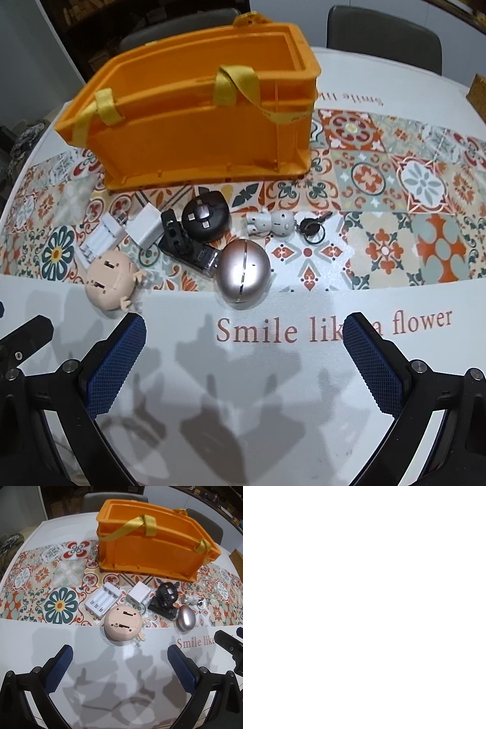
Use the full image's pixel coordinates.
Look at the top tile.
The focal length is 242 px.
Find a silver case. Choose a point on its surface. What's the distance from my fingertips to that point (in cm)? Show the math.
Where the fingertips would meet: pixel (245, 313), depth: about 12.9 cm
Silver case: pixel (244, 273), depth: about 22.3 cm
Forward = object depth - fingertip depth = 22.3 - 12.9 = 9.4 cm
Right of the fingertips: about 0.0 cm
Down from the fingertips: about -1.2 cm
Total distance = sqrt(forward^2 + right^2 + down^2) = sqrt(9.4^2 + 0.0^2 + (-1.2)^2) = 9.5 cm
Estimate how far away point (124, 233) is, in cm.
28.5
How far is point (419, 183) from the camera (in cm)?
26.5
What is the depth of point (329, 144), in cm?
30.4
